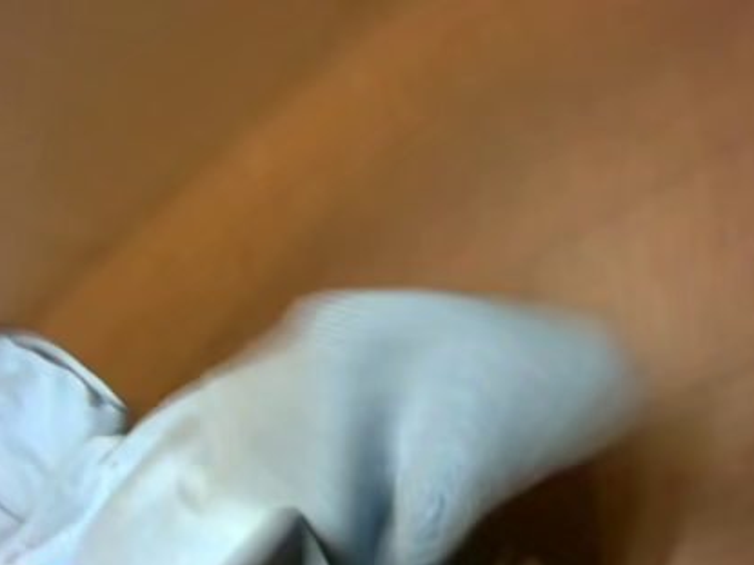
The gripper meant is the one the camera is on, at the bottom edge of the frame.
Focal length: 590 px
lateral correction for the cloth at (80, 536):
Left.
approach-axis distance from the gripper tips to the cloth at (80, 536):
23.1 centimeters.
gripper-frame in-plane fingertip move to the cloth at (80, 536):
Left: 19.9 centimeters and down: 22.7 centimeters.
